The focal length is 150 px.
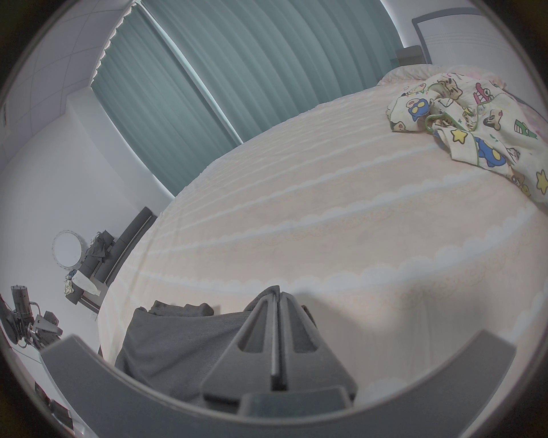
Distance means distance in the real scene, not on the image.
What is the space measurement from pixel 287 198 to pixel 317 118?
1.784 ft

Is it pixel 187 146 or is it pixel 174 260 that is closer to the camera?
pixel 174 260

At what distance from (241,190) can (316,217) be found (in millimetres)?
225

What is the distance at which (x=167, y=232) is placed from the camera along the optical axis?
0.447 meters

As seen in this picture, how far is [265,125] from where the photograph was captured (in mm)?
1282

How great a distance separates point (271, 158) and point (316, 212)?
284 millimetres

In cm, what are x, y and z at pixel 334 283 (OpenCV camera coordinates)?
(4.7, 4.9, 10.5)

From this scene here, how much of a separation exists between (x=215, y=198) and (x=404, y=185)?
16.29 inches

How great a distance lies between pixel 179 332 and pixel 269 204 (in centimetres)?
20.9

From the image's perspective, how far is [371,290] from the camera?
3.41 inches

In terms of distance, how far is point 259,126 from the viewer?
4.253ft

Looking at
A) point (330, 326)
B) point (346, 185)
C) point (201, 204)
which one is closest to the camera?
point (330, 326)

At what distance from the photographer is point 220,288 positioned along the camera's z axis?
0.519 ft

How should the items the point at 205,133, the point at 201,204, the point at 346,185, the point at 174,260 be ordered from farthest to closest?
the point at 205,133 → the point at 201,204 → the point at 174,260 → the point at 346,185

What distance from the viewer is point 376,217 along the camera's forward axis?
0.401 feet

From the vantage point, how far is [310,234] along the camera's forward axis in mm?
150

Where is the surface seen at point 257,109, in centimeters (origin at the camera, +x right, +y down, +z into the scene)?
(-14.7, -102.1, 117.7)

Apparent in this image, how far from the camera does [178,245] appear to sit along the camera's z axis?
314mm

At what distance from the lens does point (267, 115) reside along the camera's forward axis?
121.5 centimetres

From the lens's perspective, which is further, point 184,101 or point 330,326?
point 184,101

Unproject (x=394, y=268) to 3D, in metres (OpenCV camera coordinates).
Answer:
(0.088, 0.036, 0.087)

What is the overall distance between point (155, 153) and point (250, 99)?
1.520 metres

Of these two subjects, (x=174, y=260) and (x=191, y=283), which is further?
(x=174, y=260)
